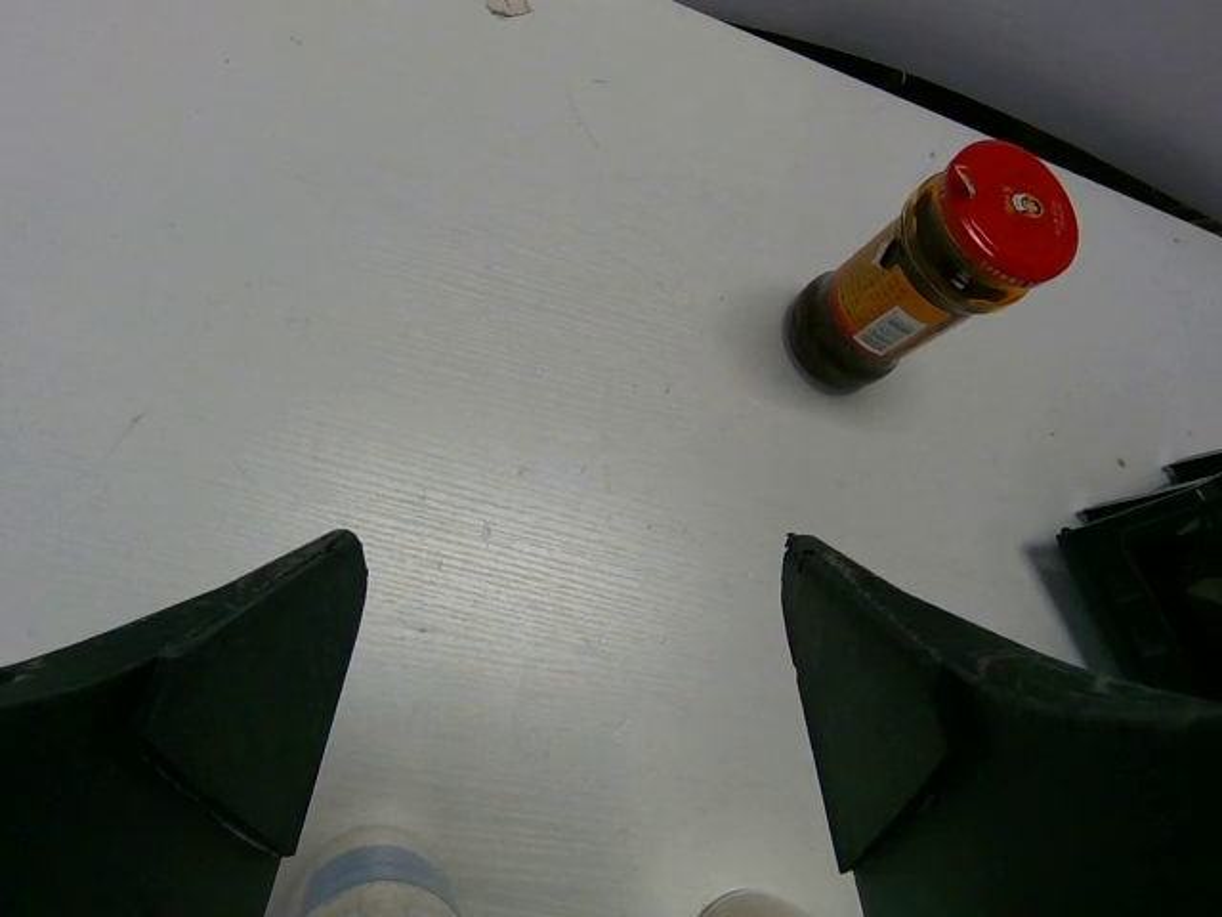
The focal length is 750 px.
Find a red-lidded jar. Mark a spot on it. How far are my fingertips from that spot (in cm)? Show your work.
Where the fingertips would meet: pixel (569, 550), depth ≈ 14.9 cm
Red-lidded jar: pixel (986, 230), depth ≈ 29.6 cm
Forward = object depth - fingertip depth = 29.6 - 14.9 = 14.7 cm
Right of the fingertips ≈ 16.0 cm
Down from the fingertips ≈ -11.0 cm
Total distance = sqrt(forward^2 + right^2 + down^2) = sqrt(14.7^2 + 16.0^2 + (-11.0)^2) = 24.4 cm
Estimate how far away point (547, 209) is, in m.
0.397
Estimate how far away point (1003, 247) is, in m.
0.296
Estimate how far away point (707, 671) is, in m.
0.356
